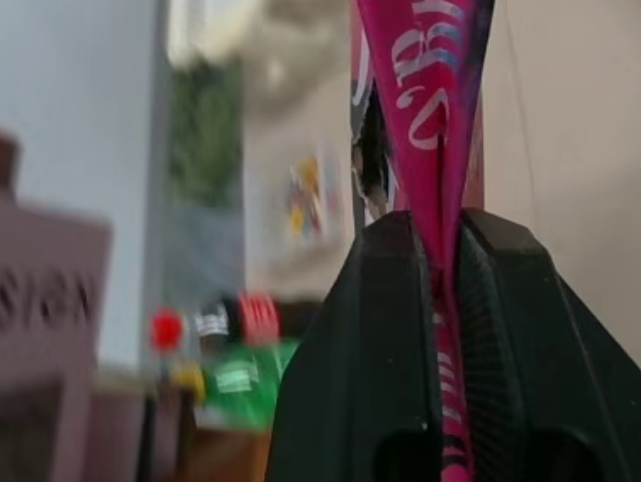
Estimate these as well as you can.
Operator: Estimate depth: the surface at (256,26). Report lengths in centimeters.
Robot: Somewhere near 59.6 cm.
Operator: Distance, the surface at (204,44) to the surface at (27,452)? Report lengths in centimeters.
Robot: Roughly 54.9 cm in a straight line.
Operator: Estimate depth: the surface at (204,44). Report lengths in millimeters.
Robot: I'd say 656 mm.
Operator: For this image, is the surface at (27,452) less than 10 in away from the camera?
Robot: yes
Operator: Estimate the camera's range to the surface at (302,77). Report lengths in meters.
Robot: It's about 0.644 m away.
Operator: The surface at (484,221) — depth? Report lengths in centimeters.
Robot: Roughly 8.4 cm from the viewpoint.
